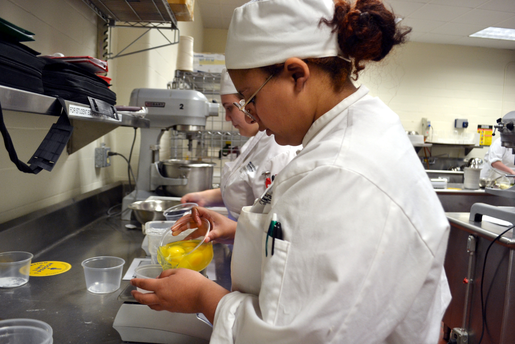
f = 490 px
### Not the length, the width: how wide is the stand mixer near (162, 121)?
Approximately 1.2 feet.

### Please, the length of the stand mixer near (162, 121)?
Approximately 2.4 feet.

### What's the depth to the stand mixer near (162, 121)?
Approximately 8.4 feet.

